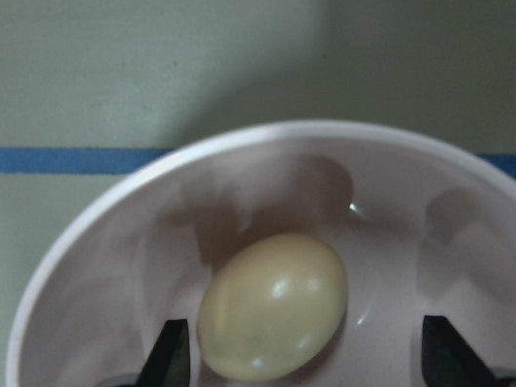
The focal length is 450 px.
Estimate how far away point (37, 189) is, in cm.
16.8
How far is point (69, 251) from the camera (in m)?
0.101
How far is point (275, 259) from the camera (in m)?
0.144
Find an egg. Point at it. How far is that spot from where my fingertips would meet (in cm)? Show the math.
Where the fingertips would meet: at (303, 335), depth ≈ 16.0 cm
Egg: at (273, 319), depth ≈ 14.1 cm
Forward = object depth − fingertip depth = 14.1 − 16.0 = -1.9 cm
Right of the fingertips ≈ -1.1 cm
Down from the fingertips ≈ -1.2 cm
Distance = √(forward² + right² + down²) = √((-1.9)² + (-1.1)² + (-1.2)²) = 2.5 cm
